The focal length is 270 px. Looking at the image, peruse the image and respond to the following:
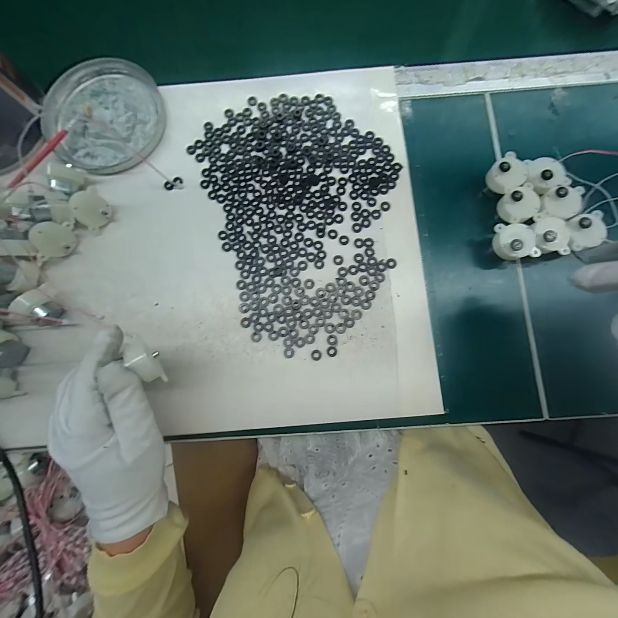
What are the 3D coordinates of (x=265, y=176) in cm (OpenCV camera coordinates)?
(-4.7, -14.4, 28.8)

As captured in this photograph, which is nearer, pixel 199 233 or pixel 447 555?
pixel 447 555

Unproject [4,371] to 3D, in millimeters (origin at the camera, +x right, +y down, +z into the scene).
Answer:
(-287, 59, 250)

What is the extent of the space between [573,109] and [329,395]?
0.402 metres

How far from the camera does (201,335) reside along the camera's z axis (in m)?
0.267

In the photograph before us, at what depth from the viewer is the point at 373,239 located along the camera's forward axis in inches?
10.89

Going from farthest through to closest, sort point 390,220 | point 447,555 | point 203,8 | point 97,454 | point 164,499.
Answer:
point 203,8
point 390,220
point 164,499
point 97,454
point 447,555

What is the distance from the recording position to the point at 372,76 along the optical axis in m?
0.302

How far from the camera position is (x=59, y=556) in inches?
12.31

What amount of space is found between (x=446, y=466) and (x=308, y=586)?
145mm

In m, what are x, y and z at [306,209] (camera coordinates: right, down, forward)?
(-0.003, -0.106, 0.283)

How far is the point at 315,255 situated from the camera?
0.904ft

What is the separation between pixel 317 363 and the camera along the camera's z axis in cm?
25.8

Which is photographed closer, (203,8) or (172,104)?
(172,104)

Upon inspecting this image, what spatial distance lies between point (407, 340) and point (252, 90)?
0.325 meters

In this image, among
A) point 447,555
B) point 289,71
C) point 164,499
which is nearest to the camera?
point 447,555

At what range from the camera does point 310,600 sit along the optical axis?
0.531ft

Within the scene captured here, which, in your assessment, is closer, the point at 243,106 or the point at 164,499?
the point at 164,499

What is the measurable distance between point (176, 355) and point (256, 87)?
0.309 meters

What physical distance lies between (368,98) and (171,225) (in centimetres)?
26.1

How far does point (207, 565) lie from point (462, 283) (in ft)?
1.444

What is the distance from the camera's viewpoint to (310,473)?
28.7 centimetres

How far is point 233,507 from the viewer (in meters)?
0.365
